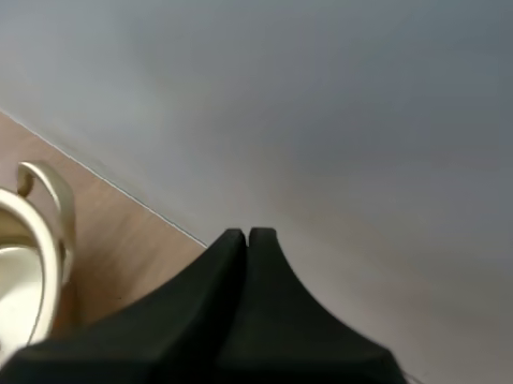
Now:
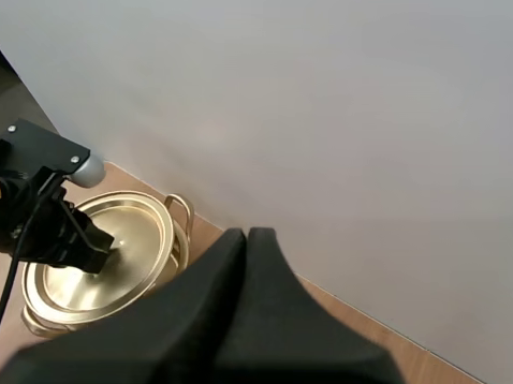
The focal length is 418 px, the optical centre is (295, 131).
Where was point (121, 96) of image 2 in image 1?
out of view
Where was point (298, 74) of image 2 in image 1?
out of view
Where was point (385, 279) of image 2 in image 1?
out of view
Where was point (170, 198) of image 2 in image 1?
[23, 171]
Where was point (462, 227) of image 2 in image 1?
out of view
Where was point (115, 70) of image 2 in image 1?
out of view
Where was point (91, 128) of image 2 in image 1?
out of view
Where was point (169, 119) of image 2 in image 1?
out of view
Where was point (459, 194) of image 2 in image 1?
out of view
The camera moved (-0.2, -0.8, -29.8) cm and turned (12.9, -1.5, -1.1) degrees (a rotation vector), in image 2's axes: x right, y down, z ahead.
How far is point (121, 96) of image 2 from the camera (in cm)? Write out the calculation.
Match in image 1: out of view, so can't triangulate
Depth ≈ 51.1 cm
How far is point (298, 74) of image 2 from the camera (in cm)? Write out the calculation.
Match in image 1: out of view, so can't triangulate
Depth ≈ 30.3 cm
